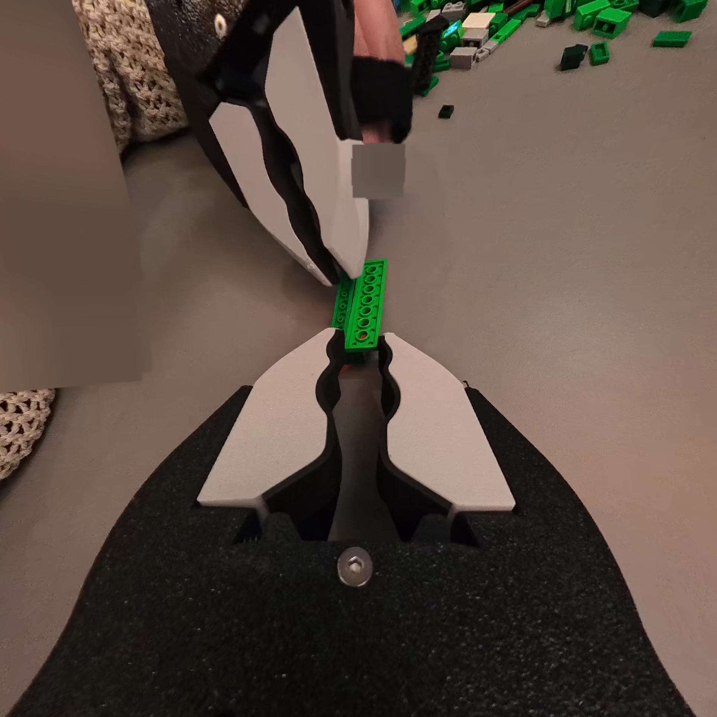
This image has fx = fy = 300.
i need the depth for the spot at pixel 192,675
3.9 cm
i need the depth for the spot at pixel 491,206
17.1 cm
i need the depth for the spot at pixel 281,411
8.5 cm
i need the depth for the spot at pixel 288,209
13.8 cm
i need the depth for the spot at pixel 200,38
12.0 cm
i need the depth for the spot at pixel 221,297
20.3 cm
